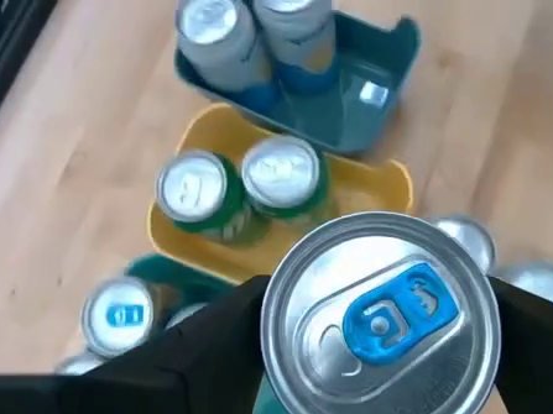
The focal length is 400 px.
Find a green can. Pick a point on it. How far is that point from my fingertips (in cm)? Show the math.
Where the fingertips would meet: pixel (372, 296), depth ≈ 11.0 cm
Green can: pixel (283, 167), depth ≈ 29.6 cm
Ahead = object depth − fingertip depth = 29.6 − 11.0 = 18.6 cm
Right of the fingertips ≈ -4.8 cm
Down from the fingertips ≈ -6.3 cm
Total distance = √(ahead² + right² + down²) = √(18.6² + (-4.8)² + (-6.3)²) = 20.2 cm
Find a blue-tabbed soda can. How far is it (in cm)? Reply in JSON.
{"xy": [297, 20], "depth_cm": 32.9}
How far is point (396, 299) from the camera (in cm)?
8.6
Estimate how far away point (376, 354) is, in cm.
8.4
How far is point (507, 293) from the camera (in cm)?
9.2
